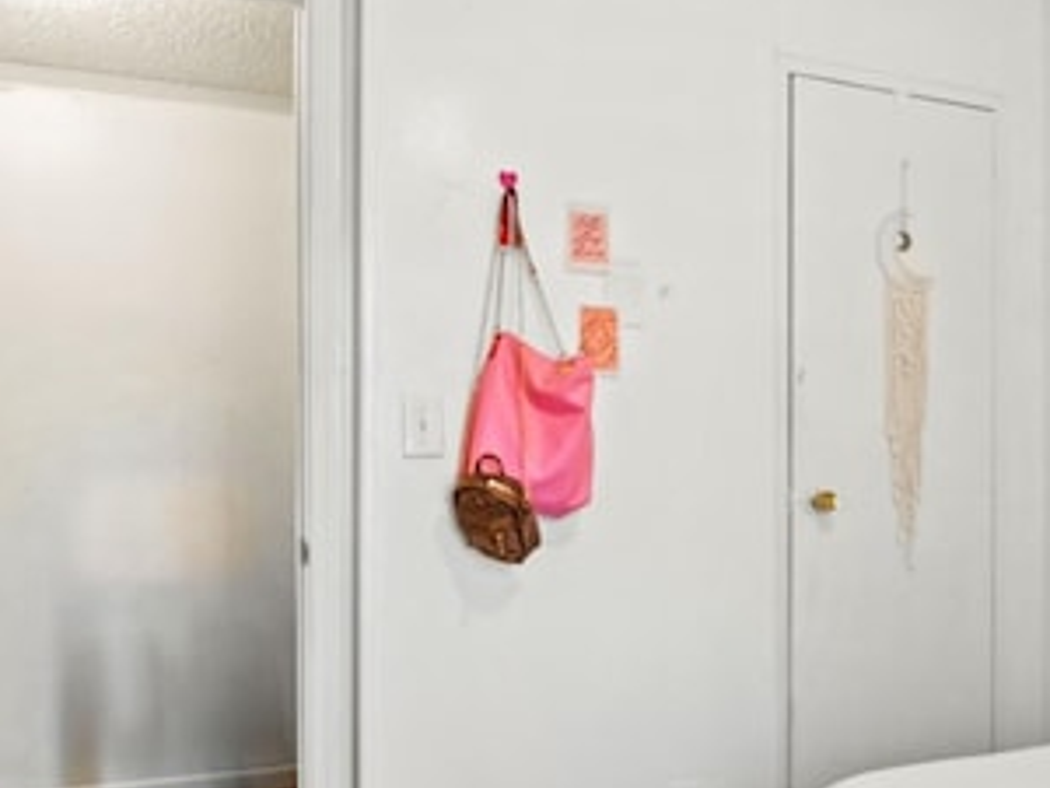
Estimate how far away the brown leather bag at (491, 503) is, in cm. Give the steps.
Edge pixels: (459, 475), (532, 555)
Physical size ≈ 22.0 cm
Size in the image = sqrt((532 - 459)^2 + (555 - 475)^2) = 108 px
Focal length ≈ 1160 px
Distance from the camera = focal length * physical size / size in the image = 1160 * 22.0 / 108 = 236.3 cm
